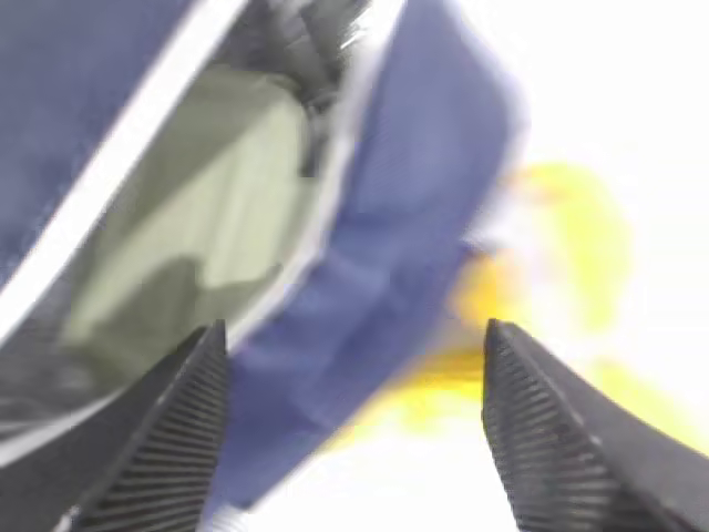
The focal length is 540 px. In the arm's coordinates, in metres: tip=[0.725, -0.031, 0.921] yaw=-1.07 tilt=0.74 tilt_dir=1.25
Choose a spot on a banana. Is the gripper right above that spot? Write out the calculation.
Banana: at (576, 255)
Spot straight below the gripper: (497, 330)
Gap right in the image ≈ 0.031 m
Gap up in the image ≈ 0.029 m
Image right, in the arm's axes = (cos(yaw), sin(yaw)) = (cos(-1.07), sin(-1.07)) = (0.480, -0.877)
Image up, in the arm's axes = (-sin(yaw), cos(yaw)) = (0.877, 0.480)
Move = gap right × image right + gap up × image up = 0.031 × (0.480, -0.877) + 0.029 × (0.877, 0.480) = (0.040, -0.013) m
New position = tip + move = (0.725, -0.031) + (0.040, -0.013) = (0.765, -0.044) m
Length of the move = √(0.040² + (-0.013)²) = 0.042 m
Lined up (within 0.02 m)? 0.042 ≥ 0.02, so no
